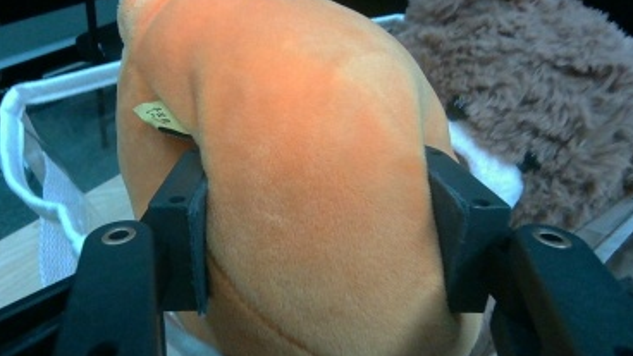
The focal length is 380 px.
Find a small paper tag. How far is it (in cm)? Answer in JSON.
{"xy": [153, 112], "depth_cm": 9.9}
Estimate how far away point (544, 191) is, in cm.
15.9
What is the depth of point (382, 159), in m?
0.079
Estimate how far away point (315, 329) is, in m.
0.072
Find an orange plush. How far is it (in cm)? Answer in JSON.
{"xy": [296, 92], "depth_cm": 8.1}
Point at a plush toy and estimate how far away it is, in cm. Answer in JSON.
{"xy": [528, 61], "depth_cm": 15.5}
